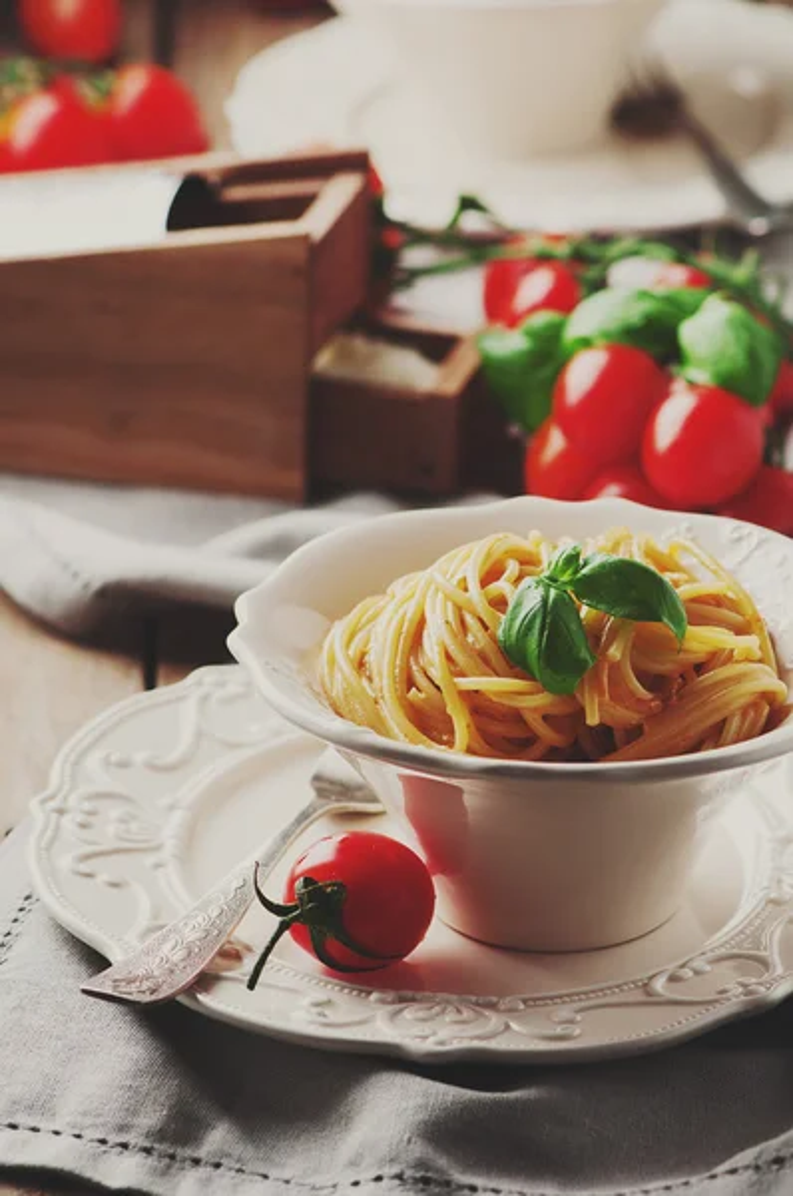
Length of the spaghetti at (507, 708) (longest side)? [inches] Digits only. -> 4.4
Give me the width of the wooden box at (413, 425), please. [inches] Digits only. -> 2.9
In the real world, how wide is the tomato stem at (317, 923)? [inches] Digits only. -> 1.2
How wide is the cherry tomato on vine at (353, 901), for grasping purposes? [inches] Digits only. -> 1.3
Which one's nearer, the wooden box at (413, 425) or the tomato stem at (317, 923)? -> tomato stem
